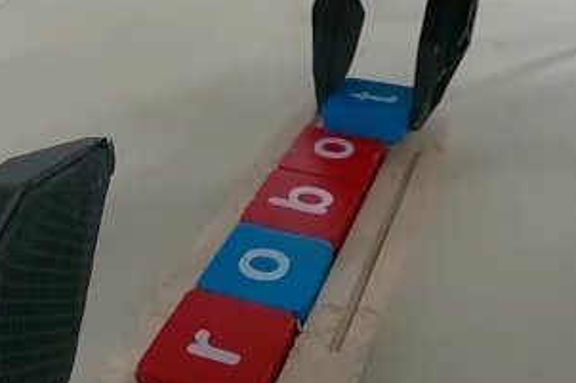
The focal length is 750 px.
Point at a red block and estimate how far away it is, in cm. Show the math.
Position in the image: (220, 351)
Opposite edges: (160, 332), (278, 369)
Apparent size = √((278 − 160)² + (369 − 332)²) = 124 px
True size ≈ 3.2 cm
Distance from the camera = focal length × true size / apparent size = 750 × 3.2 / 124 = 19.4 cm
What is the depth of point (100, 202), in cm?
9.9
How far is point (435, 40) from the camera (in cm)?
27.4
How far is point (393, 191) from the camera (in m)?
0.262
